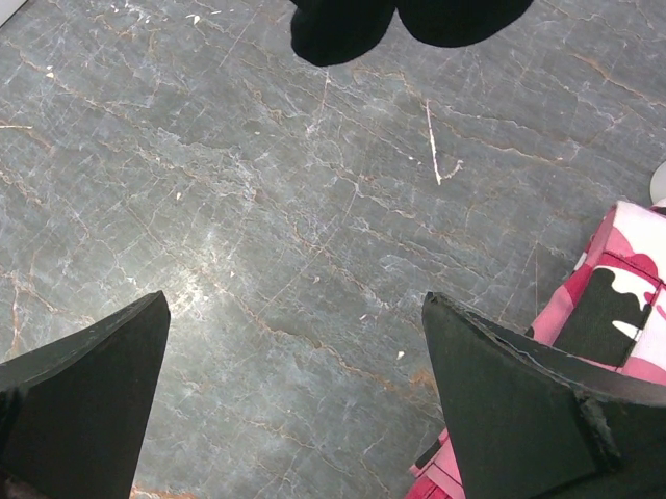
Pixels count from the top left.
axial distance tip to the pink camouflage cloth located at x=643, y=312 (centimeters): 4
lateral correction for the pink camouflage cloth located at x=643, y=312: right
